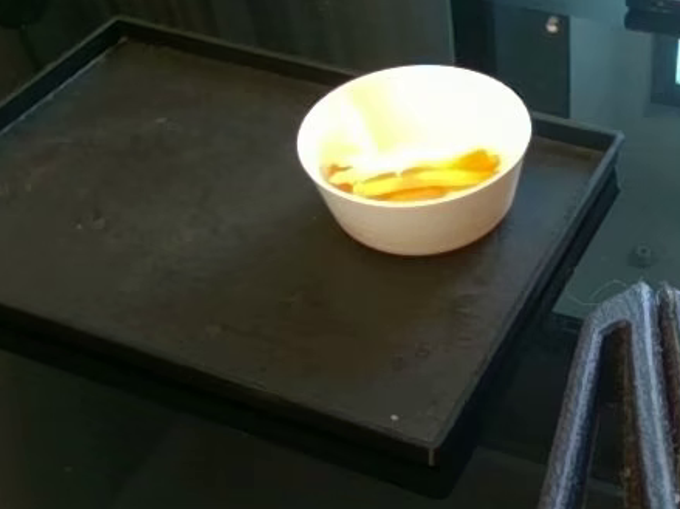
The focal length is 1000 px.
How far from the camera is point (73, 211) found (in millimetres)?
592

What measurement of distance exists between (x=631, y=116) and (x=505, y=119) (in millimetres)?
105

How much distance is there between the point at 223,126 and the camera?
0.63 metres

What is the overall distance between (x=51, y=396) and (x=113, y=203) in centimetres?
13.0

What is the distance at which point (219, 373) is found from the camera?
47.6cm

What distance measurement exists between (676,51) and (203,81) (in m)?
0.30

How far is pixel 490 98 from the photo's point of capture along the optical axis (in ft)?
1.83

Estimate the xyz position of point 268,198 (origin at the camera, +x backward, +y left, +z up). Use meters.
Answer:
(-0.575, 0.036, 0.029)

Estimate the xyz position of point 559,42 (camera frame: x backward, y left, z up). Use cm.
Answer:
(-67.6, -14.9, 14.4)

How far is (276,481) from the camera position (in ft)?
1.46

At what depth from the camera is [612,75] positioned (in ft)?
2.10

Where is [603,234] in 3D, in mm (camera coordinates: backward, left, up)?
(-530, -142, 12)

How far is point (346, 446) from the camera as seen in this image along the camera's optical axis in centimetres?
45.3

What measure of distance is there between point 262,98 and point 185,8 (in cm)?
15.1

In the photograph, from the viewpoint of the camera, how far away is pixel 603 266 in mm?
512

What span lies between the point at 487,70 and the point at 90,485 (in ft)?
1.18

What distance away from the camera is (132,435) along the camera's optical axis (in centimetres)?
47.6

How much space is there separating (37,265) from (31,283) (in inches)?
0.52
